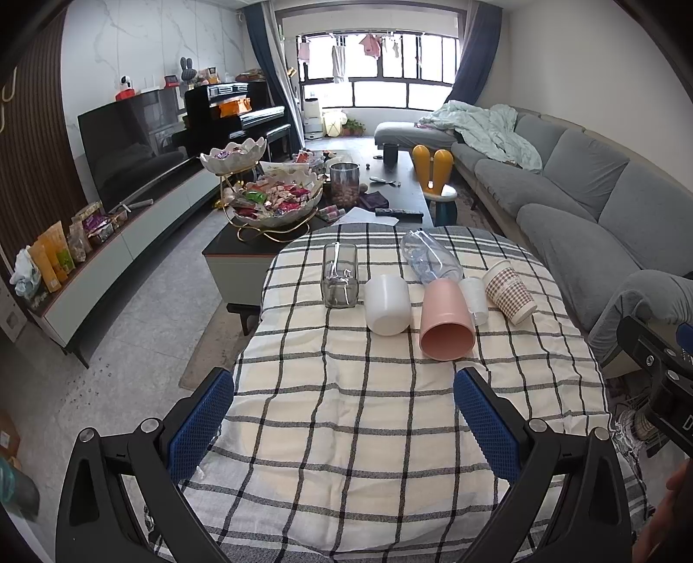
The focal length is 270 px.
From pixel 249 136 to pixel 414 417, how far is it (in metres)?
2.776

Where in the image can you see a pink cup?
(446,318)

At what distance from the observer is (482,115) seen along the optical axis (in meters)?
1.872

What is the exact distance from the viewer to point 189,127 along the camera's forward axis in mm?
1793

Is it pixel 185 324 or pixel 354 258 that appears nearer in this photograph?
pixel 354 258

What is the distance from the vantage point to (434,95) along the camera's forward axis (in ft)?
11.372

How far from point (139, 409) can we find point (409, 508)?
102.8 centimetres

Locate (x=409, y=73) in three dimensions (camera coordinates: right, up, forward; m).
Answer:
(1.099, 3.715, 3.243)

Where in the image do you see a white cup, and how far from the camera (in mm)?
(386,304), 349 mm

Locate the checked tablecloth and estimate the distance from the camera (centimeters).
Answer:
[368, 402], 30.1 centimeters

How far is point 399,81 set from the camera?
3.378 meters

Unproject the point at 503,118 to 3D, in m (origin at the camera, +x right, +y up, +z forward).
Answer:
(1.551, 1.712, 1.814)

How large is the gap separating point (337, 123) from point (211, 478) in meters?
4.936

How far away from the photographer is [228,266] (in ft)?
2.442

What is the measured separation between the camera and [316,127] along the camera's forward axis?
4019 mm

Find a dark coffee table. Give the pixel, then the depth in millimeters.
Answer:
(406, 173), 1192 millimeters

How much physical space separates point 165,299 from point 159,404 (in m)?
0.631

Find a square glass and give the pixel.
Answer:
[340,274]

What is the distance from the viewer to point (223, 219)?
1808 mm

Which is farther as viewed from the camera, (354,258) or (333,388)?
(354,258)

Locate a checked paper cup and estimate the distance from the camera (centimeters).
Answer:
(509, 289), 35.9 centimeters

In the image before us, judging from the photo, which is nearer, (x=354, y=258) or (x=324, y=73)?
(x=354, y=258)

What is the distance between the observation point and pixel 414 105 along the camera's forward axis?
3.673 meters
